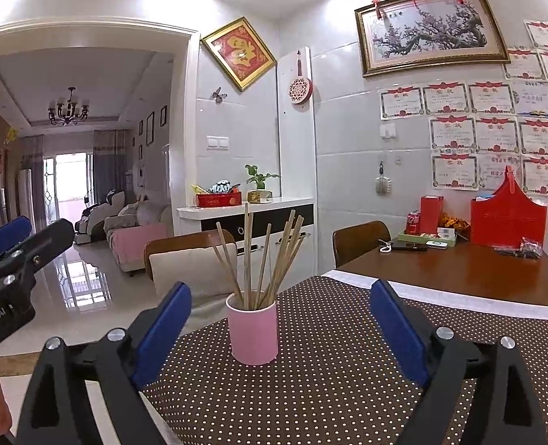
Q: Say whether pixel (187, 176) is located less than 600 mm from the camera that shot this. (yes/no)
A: No
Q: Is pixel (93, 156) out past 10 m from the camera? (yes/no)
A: No
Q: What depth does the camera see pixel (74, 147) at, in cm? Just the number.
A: 401.3
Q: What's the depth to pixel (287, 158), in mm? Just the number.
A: 1848
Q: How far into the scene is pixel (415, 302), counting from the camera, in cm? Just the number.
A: 49.2
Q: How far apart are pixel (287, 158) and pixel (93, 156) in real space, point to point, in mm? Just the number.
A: 4920
